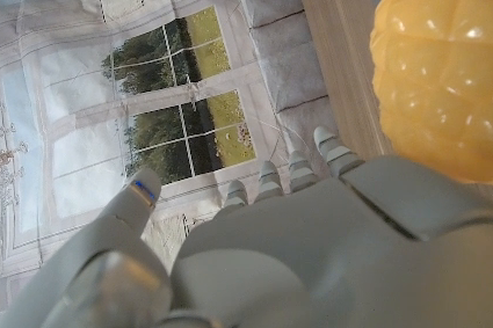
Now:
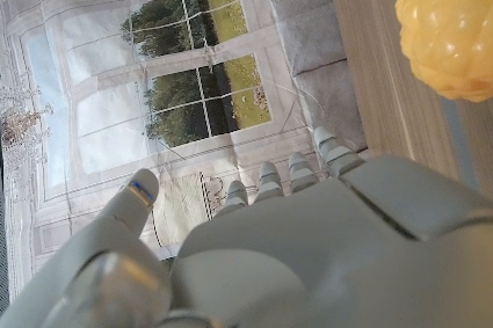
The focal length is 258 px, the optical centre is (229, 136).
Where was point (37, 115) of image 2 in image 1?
[10, 154]
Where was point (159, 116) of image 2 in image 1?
[140, 155]
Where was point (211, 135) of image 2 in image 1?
[194, 174]
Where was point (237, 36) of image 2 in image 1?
[220, 73]
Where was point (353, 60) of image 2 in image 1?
[334, 99]
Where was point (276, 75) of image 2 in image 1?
[260, 112]
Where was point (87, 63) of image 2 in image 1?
[65, 100]
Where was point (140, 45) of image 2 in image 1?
[121, 82]
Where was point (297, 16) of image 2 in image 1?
[279, 54]
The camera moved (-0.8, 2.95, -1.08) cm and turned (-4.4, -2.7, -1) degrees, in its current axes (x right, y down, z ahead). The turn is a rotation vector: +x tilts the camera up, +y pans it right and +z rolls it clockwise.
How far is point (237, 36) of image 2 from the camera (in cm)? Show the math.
Same point in image 1: (220, 73)
Lens distortion: small, but non-square pixels can throw off triangulation
Depth by eye ≈ 55.5 cm
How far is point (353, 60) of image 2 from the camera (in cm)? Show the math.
Same point in image 1: (334, 99)
Lens distortion: small, but non-square pixels can throw off triangulation
Depth by eye ≈ 47.0 cm
